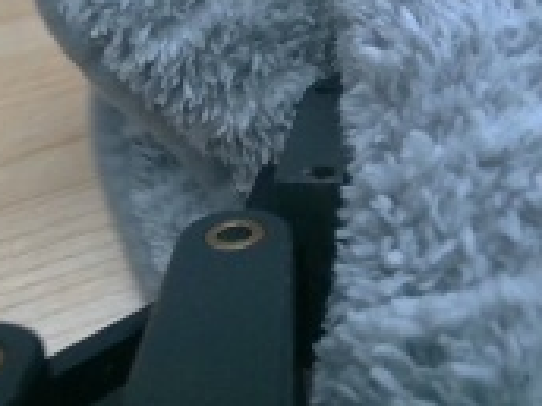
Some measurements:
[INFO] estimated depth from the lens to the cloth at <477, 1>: 3.0 in
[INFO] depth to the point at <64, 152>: 5.7 in
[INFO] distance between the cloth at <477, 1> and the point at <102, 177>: 3.3 in
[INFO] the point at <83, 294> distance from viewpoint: 5.3 in
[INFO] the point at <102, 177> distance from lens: 5.4 in
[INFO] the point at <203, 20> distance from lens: 3.9 in
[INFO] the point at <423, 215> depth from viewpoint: 2.7 in
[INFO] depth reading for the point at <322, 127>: 3.5 in
